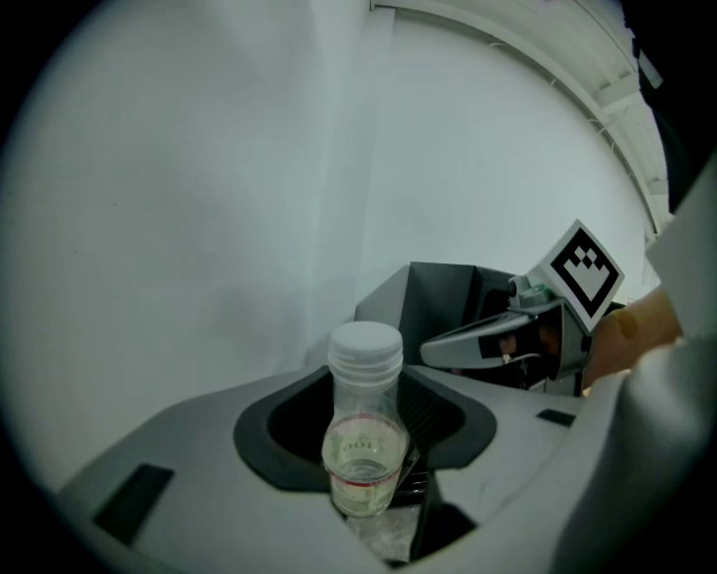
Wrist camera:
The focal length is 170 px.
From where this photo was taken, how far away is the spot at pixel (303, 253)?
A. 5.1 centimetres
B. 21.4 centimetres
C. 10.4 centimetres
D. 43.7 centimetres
D
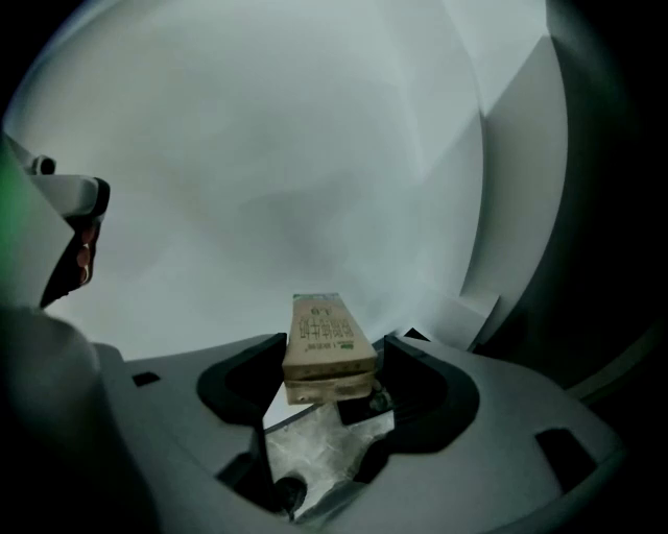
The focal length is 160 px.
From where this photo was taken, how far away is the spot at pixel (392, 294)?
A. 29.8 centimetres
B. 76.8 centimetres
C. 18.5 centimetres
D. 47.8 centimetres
D
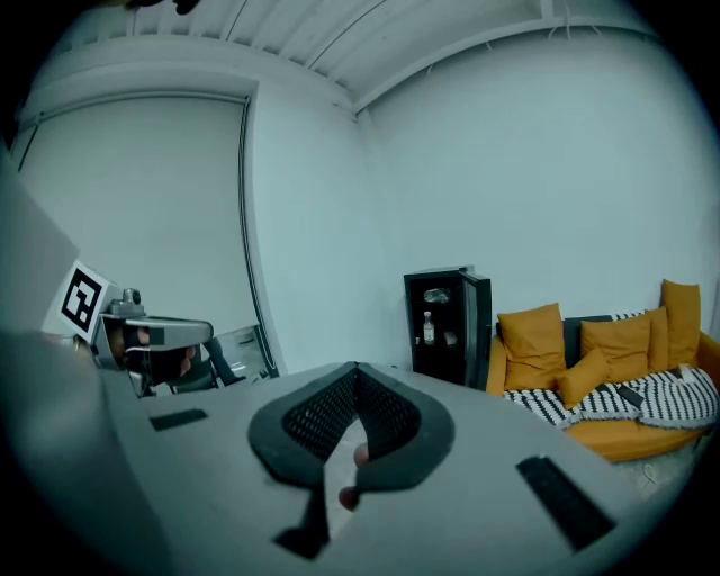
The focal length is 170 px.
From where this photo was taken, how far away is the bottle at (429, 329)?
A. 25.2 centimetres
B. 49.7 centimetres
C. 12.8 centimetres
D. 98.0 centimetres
D
